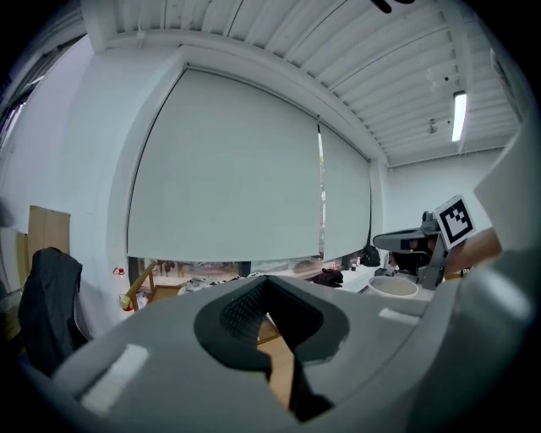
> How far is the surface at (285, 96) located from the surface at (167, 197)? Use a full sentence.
The surface at (285, 96) and the surface at (167, 197) are 165.0 cm apart.
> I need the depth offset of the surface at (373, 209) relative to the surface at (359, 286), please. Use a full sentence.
From the camera, the surface at (373, 209) is more distant than the surface at (359, 286) by 66.4 cm.
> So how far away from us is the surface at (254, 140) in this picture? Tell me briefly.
The scene depth at the surface at (254, 140) is 103.4 cm.
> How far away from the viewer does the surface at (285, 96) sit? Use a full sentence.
From the look of it, the surface at (285, 96) is 121.0 cm from the camera.
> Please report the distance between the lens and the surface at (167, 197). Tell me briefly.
The scene depth at the surface at (167, 197) is 72.9 cm.
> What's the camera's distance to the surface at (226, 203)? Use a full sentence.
In camera coordinates, the surface at (226, 203) has a depth of 91.3 cm.
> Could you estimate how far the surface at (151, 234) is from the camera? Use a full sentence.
Seen from the camera, the surface at (151, 234) lies at a depth of 67.0 cm.
